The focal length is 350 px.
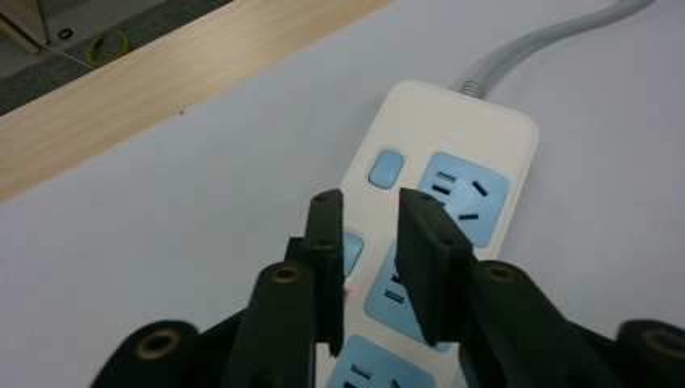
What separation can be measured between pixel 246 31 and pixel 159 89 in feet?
0.262

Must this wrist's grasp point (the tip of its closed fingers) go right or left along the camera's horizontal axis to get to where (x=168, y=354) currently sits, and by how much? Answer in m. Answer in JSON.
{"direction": "left", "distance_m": 0.038}

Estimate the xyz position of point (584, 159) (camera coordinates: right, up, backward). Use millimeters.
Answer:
(125, 18, -178)

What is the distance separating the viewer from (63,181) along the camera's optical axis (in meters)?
0.209

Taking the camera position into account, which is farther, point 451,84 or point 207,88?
point 207,88

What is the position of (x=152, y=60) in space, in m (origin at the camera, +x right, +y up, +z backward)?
(-0.147, 0.104, -0.272)

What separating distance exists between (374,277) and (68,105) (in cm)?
27.2

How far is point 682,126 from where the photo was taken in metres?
0.179

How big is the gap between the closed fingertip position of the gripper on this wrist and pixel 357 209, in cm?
3.8

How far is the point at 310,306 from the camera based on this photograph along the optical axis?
0.203ft

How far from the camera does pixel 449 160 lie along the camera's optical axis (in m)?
0.153

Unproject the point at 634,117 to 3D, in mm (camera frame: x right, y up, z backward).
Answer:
(156, 40, -184)

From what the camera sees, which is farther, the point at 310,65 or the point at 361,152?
the point at 310,65

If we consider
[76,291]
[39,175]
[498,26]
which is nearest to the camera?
[76,291]

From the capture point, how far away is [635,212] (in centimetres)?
16.6

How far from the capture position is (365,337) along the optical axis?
0.430ft

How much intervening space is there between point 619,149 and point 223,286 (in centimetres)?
21.3

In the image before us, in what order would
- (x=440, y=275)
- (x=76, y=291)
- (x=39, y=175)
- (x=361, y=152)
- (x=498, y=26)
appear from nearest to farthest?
(x=440, y=275), (x=361, y=152), (x=76, y=291), (x=498, y=26), (x=39, y=175)

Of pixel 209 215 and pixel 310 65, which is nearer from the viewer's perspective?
pixel 209 215

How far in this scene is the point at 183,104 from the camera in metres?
0.252

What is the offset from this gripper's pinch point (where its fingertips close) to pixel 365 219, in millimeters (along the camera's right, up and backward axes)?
(0, -4, -36)

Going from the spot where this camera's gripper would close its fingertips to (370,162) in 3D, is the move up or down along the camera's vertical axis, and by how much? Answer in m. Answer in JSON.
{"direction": "up", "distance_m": 0.021}

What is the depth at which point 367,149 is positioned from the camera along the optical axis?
0.161 meters

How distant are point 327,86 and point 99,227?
6.05 inches

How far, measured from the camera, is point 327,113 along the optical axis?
206 mm

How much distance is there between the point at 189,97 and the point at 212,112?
52 millimetres
